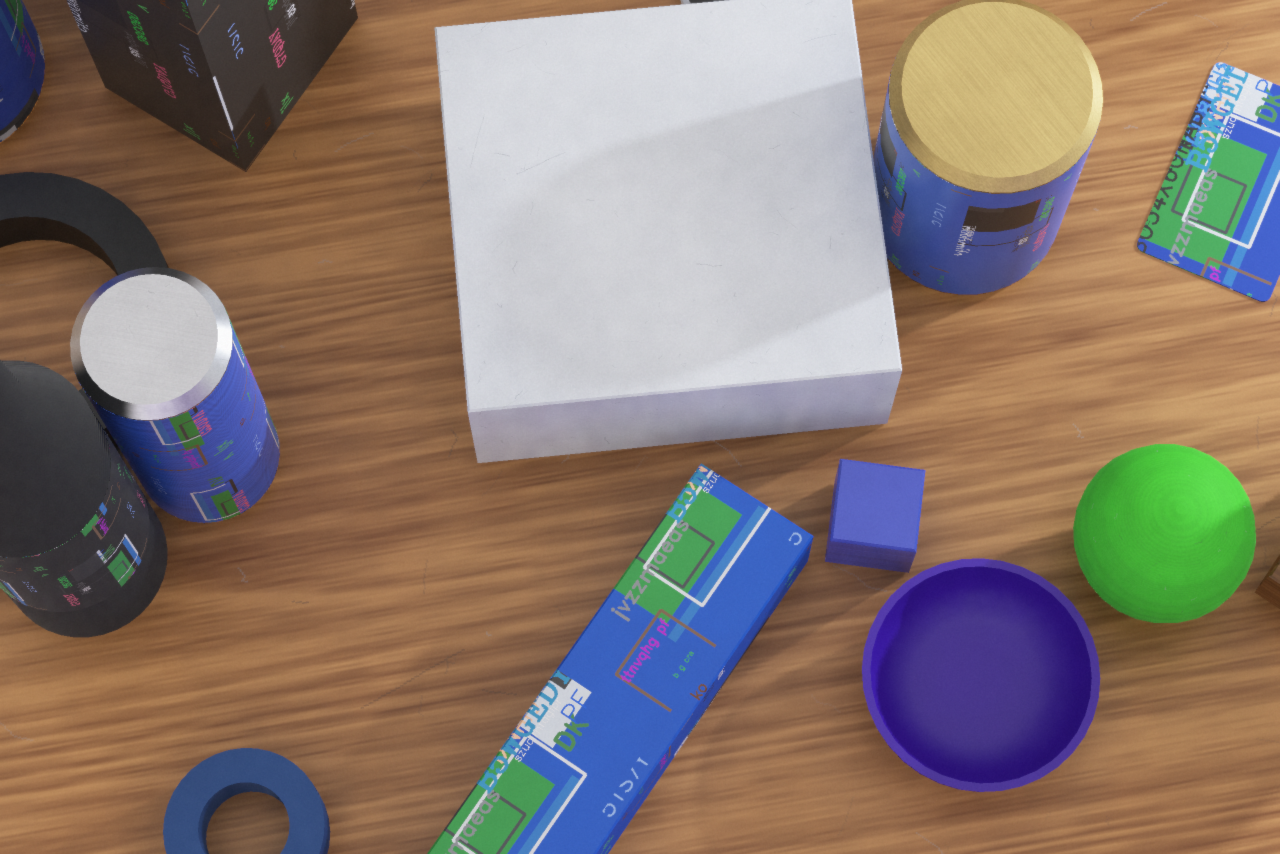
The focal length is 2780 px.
Input: Along the viewing direction, how far away is point <1070, 79>? Report lengths in centimeters.
Output: The depth of point <1070, 79> is 96.0 centimeters.
Input: Along the viewing direction, how far away is the ball located at <1164, 533>? Report lengths in centimeters.
Output: The depth of the ball located at <1164, 533> is 96.1 centimeters.
Input: Along the viewing direction, how far away is the box located at <665, 227>? Report lengths in centimeters.
Output: The depth of the box located at <665, 227> is 99.4 centimeters.
Input: Along the viewing direction, how far away is the can located at <983, 143>? Report lengths in centimeters.
Output: The depth of the can located at <983, 143> is 95.3 centimeters.
Input: Along the viewing direction, how far away is the block located at <875, 515>? Report lengths in centimeters.
Output: The depth of the block located at <875, 515> is 99.6 centimeters.
Input: Along the viewing direction, how far away is point <525, 361>? Report lengths in centimeters.
Output: The depth of point <525, 361> is 97.9 centimeters.
Input: Estimate depth: point <933, 632>. Report lengths in centimeters.
Output: The range from the camera to point <933, 632> is 100.9 centimeters.
Input: quick q: point <583, 232> under 200 centimeters from the cam? (Y/N)
Output: Y
